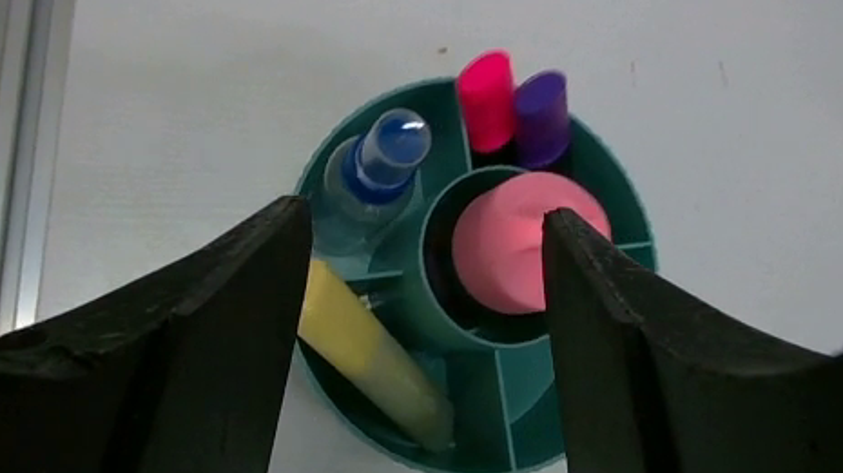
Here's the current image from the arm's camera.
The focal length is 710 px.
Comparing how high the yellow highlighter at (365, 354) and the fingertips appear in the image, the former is lower.
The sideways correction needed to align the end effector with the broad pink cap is 22 mm to the right.
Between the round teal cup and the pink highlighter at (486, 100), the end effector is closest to the pink highlighter.
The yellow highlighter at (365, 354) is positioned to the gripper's left.
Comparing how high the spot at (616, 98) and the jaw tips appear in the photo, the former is higher.
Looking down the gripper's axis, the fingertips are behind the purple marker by 95 mm.
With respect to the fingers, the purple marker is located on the right.
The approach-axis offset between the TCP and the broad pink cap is 24 mm.
